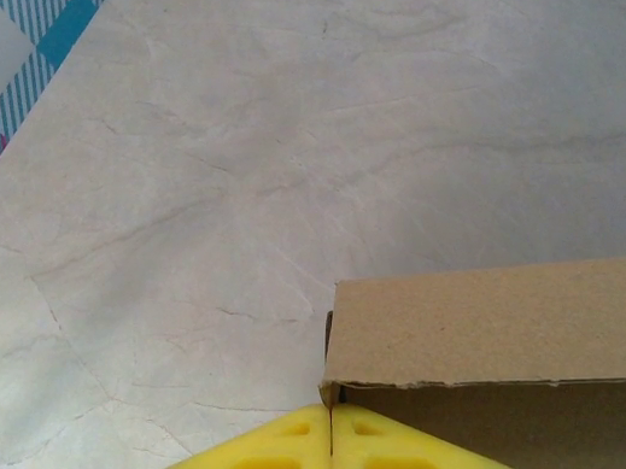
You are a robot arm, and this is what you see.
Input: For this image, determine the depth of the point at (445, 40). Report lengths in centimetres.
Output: ~34.0 centimetres
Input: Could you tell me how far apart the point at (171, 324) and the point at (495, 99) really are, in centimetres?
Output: ~24.8 centimetres
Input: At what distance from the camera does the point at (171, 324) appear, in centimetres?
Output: ~28.0 centimetres
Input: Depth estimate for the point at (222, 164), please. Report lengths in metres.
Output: ~0.329 metres
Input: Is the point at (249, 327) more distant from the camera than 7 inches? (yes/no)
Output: yes
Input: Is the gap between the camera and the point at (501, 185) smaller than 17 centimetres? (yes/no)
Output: no
